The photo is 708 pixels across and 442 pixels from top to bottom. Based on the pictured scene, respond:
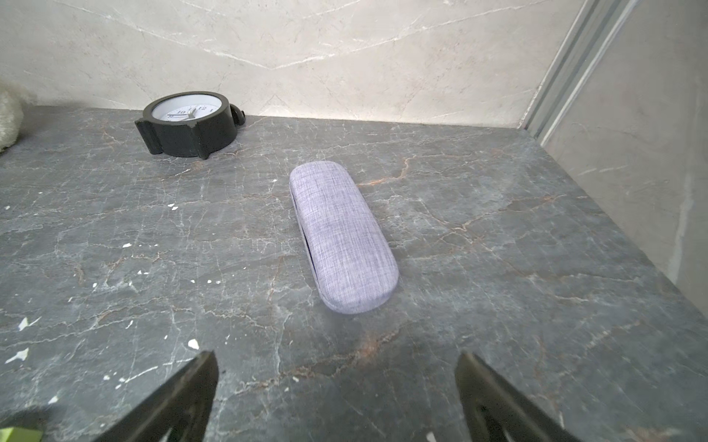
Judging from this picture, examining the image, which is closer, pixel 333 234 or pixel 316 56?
pixel 333 234

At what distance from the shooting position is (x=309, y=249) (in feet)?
0.651

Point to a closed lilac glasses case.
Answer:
(341, 237)

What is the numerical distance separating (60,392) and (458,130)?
491 mm

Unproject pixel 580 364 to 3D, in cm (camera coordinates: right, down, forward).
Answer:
(16.6, 9.2, 17.1)

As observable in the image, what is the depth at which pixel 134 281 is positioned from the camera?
7.95 inches

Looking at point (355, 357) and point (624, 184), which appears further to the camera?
point (624, 184)

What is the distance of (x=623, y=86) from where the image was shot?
31.4 centimetres

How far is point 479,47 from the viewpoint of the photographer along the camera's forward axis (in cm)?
36.4

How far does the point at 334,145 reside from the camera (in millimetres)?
352

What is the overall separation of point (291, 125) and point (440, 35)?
249mm

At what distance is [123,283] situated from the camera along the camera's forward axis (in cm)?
20.0

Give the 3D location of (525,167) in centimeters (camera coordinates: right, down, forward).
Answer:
(24.8, -6.8, 33.2)

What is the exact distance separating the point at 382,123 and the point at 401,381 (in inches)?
13.53

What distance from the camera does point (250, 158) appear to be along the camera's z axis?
1.060ft

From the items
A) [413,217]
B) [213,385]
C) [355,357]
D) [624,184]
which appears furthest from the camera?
[624,184]

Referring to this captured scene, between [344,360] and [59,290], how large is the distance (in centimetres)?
22.7

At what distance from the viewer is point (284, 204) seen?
0.267 metres

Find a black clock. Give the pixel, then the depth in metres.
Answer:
(188, 125), 0.291 metres
